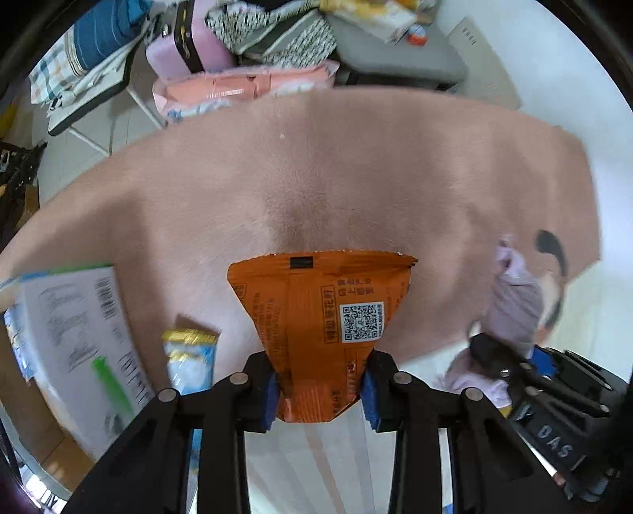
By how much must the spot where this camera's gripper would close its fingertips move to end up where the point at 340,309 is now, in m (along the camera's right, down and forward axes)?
(0.008, -0.020, -0.044)

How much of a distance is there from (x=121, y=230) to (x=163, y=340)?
3.99 inches

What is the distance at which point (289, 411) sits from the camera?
0.087 meters

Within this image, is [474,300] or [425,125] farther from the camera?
[474,300]

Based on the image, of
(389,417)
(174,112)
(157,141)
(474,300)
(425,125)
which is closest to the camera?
(389,417)

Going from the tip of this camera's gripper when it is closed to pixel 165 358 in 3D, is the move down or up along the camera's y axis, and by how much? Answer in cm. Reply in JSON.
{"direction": "down", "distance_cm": 4.3}

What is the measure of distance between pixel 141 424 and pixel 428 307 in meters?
0.209

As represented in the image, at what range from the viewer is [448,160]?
0.181m

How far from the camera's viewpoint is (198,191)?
0.161 meters

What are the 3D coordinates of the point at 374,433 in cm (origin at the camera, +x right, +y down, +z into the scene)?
(5.8, 17.0, 20.4)

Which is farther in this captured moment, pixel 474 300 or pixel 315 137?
pixel 474 300

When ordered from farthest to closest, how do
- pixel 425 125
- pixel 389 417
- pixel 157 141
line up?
pixel 425 125 → pixel 157 141 → pixel 389 417

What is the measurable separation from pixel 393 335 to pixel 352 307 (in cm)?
12.4

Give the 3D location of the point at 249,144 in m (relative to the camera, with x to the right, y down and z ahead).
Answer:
(-0.052, -0.094, 0.161)

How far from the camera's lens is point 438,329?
19.8cm

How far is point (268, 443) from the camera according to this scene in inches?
7.53

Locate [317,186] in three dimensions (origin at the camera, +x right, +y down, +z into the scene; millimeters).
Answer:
(0, -60, 171)

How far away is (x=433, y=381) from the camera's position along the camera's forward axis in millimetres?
205

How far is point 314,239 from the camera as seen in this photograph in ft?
0.575

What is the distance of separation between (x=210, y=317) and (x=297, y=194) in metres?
0.114

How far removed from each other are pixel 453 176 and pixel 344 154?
103 mm

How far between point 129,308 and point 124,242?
5.8 centimetres

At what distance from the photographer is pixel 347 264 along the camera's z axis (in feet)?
0.304

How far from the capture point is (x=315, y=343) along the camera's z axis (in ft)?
0.278

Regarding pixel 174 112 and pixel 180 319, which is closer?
pixel 180 319

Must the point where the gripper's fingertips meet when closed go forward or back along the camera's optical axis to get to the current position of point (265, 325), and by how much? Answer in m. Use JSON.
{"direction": "back", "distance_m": 0.044}

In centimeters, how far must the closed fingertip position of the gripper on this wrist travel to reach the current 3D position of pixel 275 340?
4.8
